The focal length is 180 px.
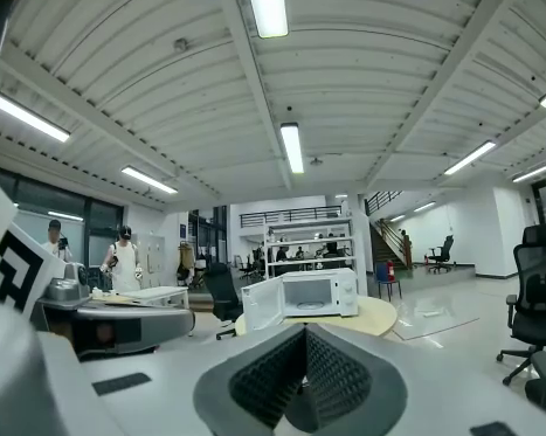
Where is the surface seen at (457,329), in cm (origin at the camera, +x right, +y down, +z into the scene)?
(221.7, 134.6, 117.9)

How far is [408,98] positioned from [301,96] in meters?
1.35

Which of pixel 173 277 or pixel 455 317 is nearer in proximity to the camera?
pixel 455 317

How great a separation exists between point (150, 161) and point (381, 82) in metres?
3.35

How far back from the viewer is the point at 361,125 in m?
2.25

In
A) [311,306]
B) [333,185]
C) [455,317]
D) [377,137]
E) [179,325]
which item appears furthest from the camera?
[333,185]

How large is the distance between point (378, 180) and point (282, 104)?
3217 millimetres

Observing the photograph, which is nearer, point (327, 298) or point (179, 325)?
point (179, 325)

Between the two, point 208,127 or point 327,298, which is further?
point 208,127

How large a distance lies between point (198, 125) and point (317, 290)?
8.184 ft

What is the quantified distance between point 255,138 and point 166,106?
4.204 feet

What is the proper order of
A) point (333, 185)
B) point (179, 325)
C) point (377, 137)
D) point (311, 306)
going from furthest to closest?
point (333, 185)
point (377, 137)
point (311, 306)
point (179, 325)

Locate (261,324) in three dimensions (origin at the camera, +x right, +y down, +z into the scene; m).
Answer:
(-0.066, 0.471, 0.717)

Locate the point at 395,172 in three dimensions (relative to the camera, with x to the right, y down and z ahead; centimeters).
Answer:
(281.1, -114.6, 348.2)

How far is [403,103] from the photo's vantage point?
1.70 meters

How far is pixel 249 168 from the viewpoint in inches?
139.52

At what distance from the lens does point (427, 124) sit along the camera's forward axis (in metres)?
1.90

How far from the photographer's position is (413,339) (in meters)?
1.36

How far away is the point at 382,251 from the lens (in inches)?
180.72

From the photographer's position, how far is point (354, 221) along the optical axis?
3.67 meters

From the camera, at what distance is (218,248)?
5242 millimetres

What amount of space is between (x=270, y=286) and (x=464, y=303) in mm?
3468

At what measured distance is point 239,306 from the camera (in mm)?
2336
